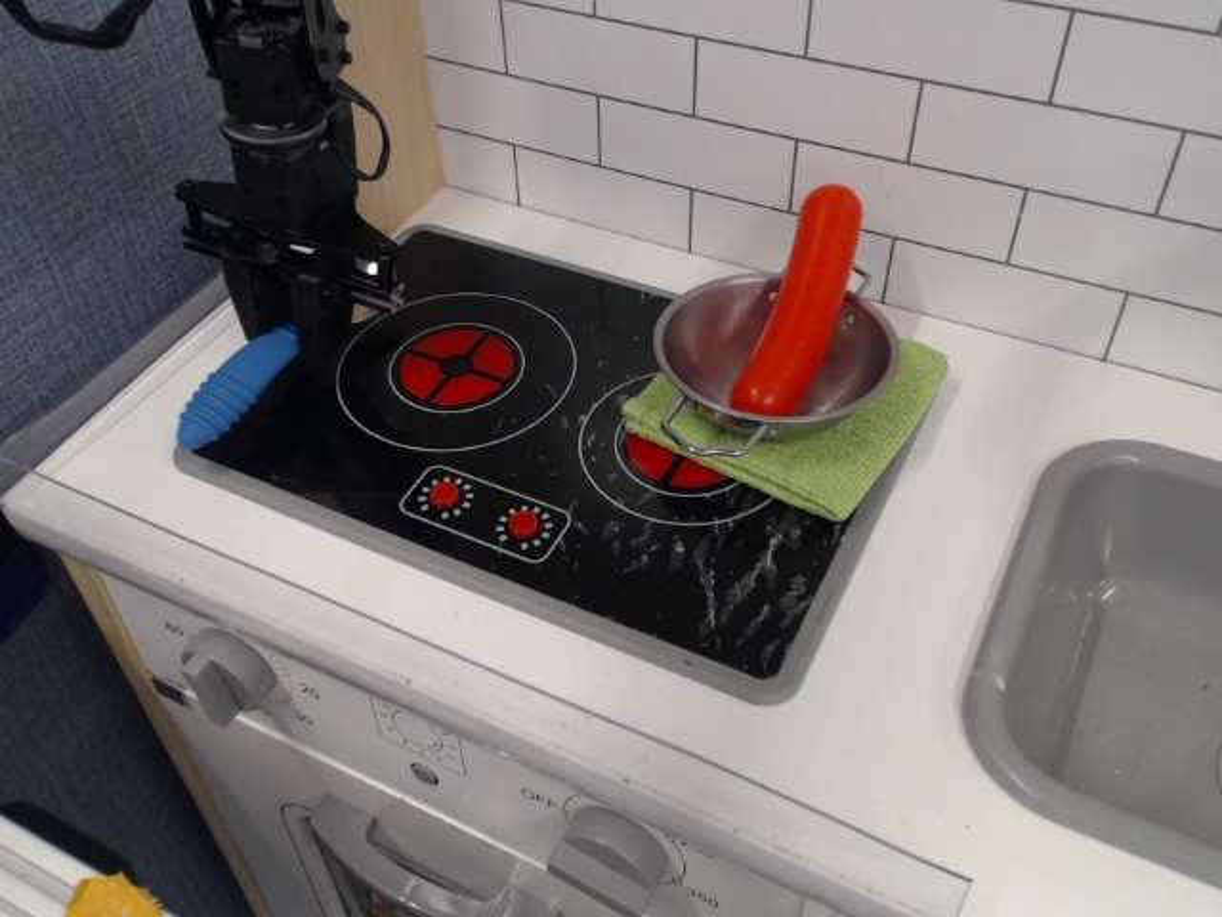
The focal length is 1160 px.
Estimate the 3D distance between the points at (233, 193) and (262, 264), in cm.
3.1
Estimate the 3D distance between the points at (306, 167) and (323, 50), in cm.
4.6
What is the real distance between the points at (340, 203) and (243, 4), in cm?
8.4
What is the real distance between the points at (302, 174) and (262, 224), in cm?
3.0
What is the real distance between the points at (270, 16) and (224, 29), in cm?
2.0
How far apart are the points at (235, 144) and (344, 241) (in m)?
0.05
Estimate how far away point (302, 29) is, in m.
0.42
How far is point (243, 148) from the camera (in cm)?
44.1
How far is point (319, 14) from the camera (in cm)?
42.1
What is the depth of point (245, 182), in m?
0.45
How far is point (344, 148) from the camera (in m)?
0.47
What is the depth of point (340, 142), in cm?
46.5
